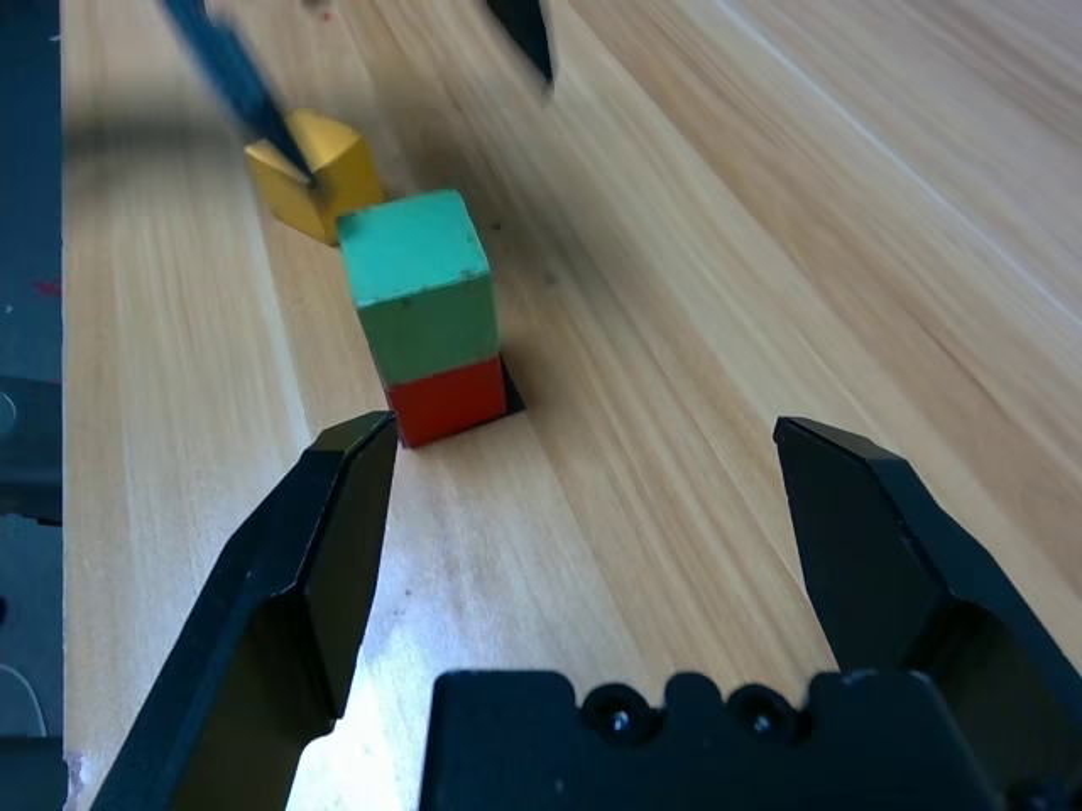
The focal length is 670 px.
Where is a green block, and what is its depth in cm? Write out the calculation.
Position in the image: (415, 254)
Edges: (400, 200), (442, 370)
Apparent size = √((442 - 400)² + (370 - 200)²) = 175 px
Actual size ≈ 5.6 cm
Depth = focal length · actual size / apparent size = 670 · 5.6 / 175 = 21.4 cm
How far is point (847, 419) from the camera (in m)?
0.238
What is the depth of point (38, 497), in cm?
41.7
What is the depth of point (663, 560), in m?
0.215
